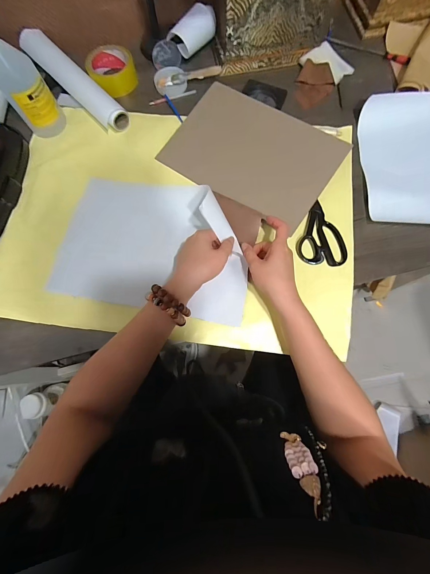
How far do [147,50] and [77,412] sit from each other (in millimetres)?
742

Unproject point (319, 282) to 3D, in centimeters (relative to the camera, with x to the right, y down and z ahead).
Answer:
(18.2, -0.7, 48.0)

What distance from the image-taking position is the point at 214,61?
2.055 ft

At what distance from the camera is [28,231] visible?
507 mm

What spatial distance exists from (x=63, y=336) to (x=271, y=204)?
0.44 metres

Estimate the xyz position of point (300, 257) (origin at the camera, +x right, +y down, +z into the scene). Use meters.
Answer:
(0.154, -0.053, 0.491)

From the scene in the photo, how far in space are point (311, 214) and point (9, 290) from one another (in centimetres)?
55.5

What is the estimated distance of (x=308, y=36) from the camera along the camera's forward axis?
573mm

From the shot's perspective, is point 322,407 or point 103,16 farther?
point 103,16

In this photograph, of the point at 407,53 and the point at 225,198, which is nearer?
the point at 225,198

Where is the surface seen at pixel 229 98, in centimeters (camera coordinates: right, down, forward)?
(3.0, -38.9, 56.5)

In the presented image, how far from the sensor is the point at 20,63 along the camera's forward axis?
1.521 ft

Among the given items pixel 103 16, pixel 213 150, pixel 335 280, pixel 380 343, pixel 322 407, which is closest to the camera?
pixel 322 407

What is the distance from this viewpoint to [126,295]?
19.65 inches

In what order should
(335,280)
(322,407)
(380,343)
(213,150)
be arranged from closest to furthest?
(322,407)
(335,280)
(213,150)
(380,343)

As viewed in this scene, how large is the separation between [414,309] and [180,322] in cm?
119.2

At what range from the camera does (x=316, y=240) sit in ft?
1.62

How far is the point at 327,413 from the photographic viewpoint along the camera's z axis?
387 millimetres

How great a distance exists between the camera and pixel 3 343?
457mm

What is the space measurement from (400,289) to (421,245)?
0.83 m

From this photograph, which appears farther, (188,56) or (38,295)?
(188,56)

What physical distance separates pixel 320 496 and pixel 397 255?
42.6 centimetres

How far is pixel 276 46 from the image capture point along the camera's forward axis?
1.908 ft
